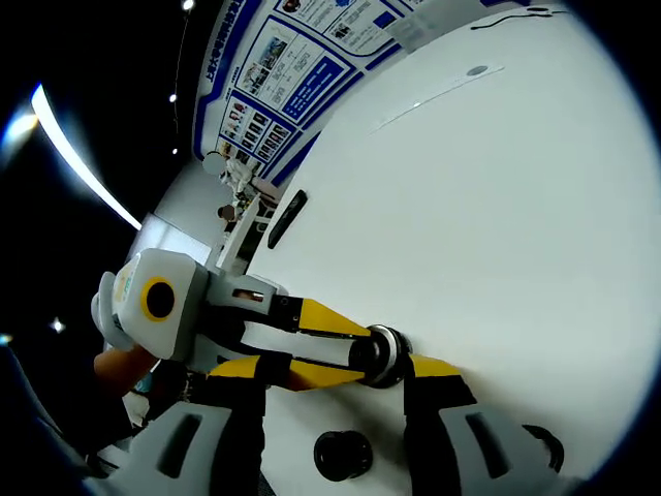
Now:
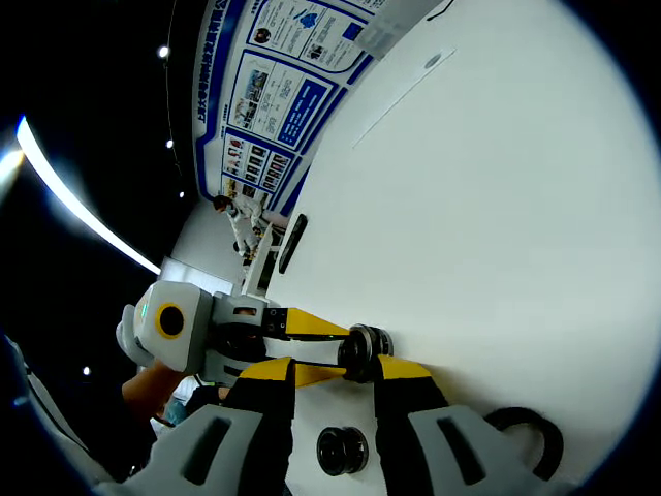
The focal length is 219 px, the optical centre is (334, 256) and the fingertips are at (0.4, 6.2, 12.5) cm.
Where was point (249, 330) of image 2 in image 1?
[251, 317]
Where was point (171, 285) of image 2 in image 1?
[163, 255]
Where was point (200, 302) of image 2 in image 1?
[194, 278]
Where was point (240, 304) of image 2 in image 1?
[242, 285]
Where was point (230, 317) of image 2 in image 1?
[228, 300]
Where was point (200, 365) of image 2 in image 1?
[188, 351]
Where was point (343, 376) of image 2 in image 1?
[358, 381]
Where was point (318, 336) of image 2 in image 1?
[335, 334]
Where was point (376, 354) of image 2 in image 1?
[402, 356]
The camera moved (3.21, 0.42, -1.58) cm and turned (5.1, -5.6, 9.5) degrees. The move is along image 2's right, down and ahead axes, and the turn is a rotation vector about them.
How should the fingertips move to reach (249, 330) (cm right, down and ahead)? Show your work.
In image 1: (251, 317)
Lens distortion: too large to triangulate
Depth: about 16.2 cm
Right of the camera: about -7.0 cm
Down from the camera: about 6.0 cm
From the fingertips = (right, down, depth) - fingertips = (-7.0, 6.0, 16.2) - (0.4, 6.2, 12.5) = (-7.4, -0.2, 3.7) cm
Between the fingers? no
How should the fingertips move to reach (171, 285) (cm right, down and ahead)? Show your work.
In image 1: (163, 255)
Lens distortion: too large to triangulate
Depth: about 13.3 cm
Right of the camera: about -12.5 cm
Down from the camera: about 2.3 cm
From the fingertips = (right, down, depth) - fingertips = (-12.5, 2.3, 13.3) - (0.4, 6.2, 12.5) = (-12.9, -3.9, 0.8) cm
Between the fingers? no
